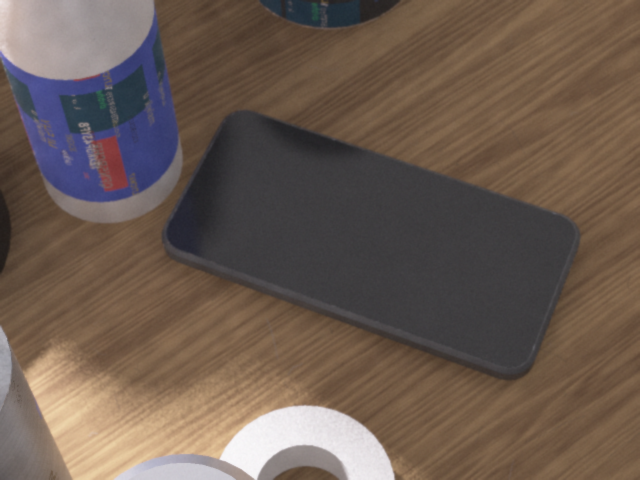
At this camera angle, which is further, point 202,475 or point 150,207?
point 150,207

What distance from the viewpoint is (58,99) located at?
1.603ft

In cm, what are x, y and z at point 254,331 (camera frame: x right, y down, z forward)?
(-2.4, 3.3, 53.2)

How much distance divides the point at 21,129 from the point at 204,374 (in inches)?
5.20

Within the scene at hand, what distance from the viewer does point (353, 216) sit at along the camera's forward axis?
0.546 metres

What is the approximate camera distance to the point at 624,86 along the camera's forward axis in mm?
583

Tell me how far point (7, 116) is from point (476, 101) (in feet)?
0.611

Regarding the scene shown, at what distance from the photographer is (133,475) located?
0.363m

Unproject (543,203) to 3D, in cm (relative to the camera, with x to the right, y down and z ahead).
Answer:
(8.5, -1.4, 55.6)

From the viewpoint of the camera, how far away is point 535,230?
541 mm

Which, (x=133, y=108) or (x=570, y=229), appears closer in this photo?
(x=133, y=108)

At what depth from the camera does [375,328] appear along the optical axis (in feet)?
1.721

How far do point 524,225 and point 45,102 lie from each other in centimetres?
17.9

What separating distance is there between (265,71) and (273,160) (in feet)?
0.162

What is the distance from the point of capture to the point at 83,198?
1.781 ft

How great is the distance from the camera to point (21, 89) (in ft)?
1.623

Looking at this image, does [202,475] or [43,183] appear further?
[43,183]
